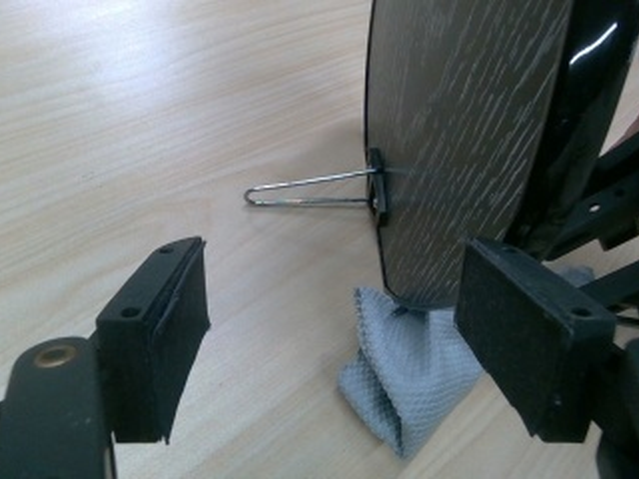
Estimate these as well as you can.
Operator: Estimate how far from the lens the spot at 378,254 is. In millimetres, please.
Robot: That's 236 millimetres.
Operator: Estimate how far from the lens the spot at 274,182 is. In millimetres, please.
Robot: That's 249 millimetres.
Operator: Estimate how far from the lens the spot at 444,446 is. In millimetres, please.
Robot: That's 191 millimetres.
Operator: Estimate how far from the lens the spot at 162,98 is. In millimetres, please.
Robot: That's 265 millimetres.
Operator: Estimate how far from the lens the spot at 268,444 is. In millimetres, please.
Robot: That's 173 millimetres.
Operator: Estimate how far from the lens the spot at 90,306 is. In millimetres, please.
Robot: That's 185 millimetres.
